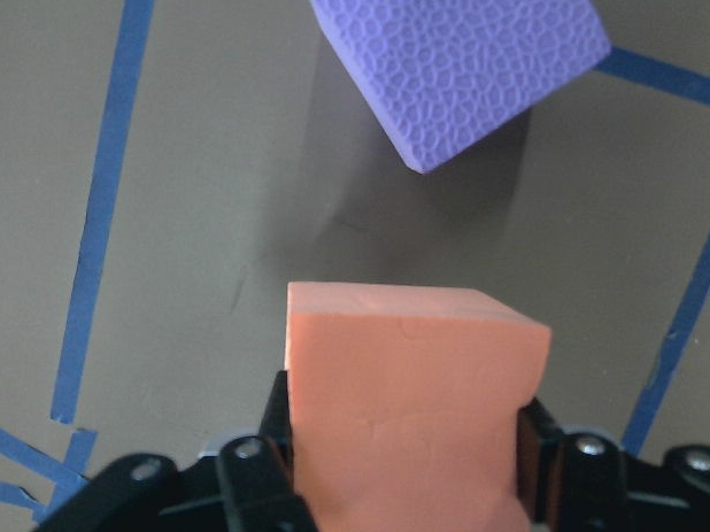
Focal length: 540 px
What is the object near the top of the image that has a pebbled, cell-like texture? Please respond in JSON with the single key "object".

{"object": "purple block"}

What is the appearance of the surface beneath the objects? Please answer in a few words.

A grey surface marked with blue tape

Please tell me the depth of the orange block @ column 408, row 407 as seen from the camera. In millimetres, please. Leave out the unit.

127

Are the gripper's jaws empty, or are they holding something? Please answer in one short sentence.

The gripper's jaws are holding something.

What's the depth to the purple block @ column 454, row 61, in millimetres? Leave out the unit.

138

